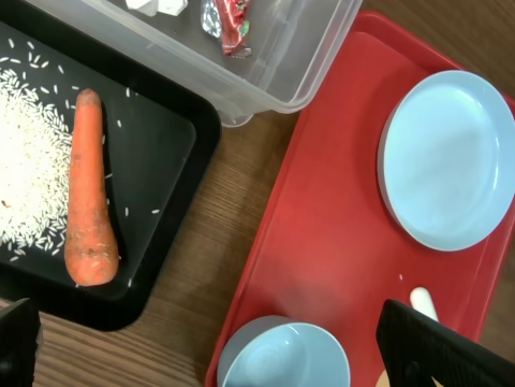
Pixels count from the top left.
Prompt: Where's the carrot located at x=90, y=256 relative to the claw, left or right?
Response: left

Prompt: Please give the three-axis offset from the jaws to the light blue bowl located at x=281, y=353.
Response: right by 2.6 in, down by 8.2 in, forward by 6.3 in

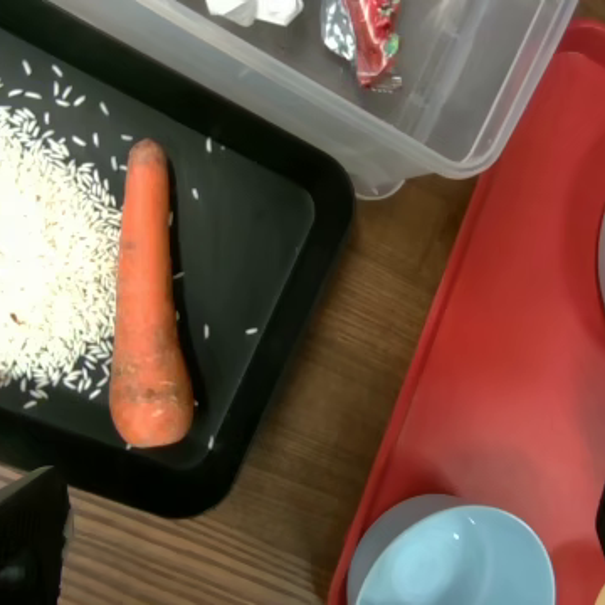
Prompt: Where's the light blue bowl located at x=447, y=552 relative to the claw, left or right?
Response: right

